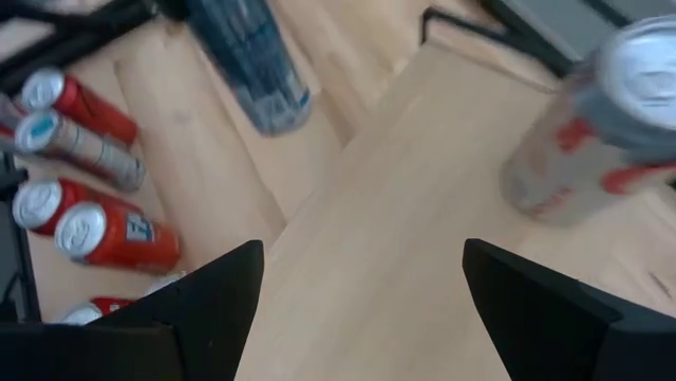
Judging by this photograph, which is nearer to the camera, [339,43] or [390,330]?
[390,330]

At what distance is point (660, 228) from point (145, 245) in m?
0.546

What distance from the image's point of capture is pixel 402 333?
0.747ft

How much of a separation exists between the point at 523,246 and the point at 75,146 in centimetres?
45.6

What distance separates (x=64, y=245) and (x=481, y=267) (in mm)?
376

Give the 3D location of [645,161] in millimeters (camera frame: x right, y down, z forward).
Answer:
(127, -13, 138)

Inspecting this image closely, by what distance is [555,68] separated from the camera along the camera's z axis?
1.398 ft

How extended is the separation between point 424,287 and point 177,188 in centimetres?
36.6

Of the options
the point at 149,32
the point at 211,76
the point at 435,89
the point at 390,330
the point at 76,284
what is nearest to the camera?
the point at 390,330

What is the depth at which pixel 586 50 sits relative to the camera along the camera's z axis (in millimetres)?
421

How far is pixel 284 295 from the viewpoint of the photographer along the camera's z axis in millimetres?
249

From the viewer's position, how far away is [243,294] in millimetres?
88

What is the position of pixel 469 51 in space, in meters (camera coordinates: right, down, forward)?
(0.182, -0.192, 0.461)

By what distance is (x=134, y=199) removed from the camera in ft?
1.543

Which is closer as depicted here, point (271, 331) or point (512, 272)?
point (512, 272)

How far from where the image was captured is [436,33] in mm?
479

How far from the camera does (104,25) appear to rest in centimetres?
56.9
